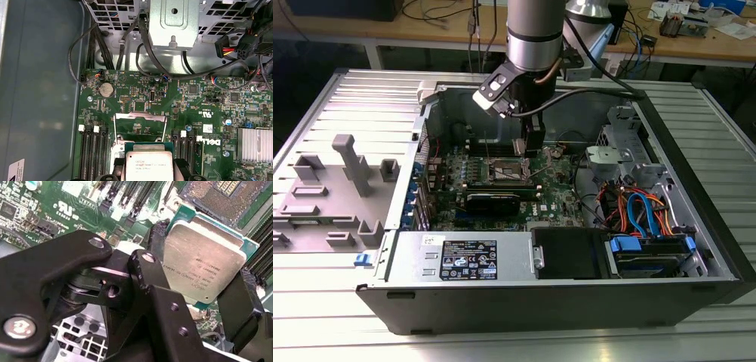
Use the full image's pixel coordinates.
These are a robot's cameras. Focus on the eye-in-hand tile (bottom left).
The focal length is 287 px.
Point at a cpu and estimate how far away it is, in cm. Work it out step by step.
Position in the image: (204, 258)
Edges: (165, 236), (233, 277)
Span in pixels = √((233 - 165)² + (277 - 236)²) = 79 px
Actual span ≈ 4.3 cm
Distance from the camera = focal length × actual span / span in pixels = 287 × 4.3 / 79 = 15.6 cm
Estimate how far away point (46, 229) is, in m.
0.23
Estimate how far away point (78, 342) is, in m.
0.29
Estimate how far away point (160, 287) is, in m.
0.09
